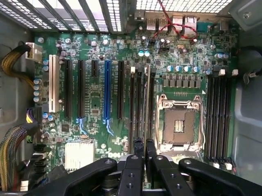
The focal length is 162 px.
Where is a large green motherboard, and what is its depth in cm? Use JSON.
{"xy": [95, 53], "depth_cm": 25.1}
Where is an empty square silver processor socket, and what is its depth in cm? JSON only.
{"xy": [179, 124], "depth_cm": 25.8}
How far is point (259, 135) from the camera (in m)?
0.21
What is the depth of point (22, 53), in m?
0.19
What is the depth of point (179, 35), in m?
0.25
